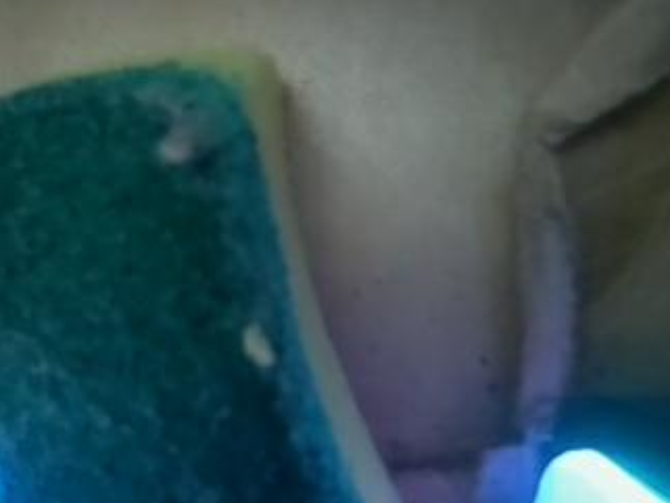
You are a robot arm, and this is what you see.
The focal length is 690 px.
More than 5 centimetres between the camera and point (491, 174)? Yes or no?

Yes

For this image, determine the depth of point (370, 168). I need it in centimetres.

7 centimetres

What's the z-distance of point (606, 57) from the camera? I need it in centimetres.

7 centimetres

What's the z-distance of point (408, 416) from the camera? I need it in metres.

0.07 metres

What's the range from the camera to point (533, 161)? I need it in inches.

3 inches

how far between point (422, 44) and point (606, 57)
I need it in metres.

0.02 metres

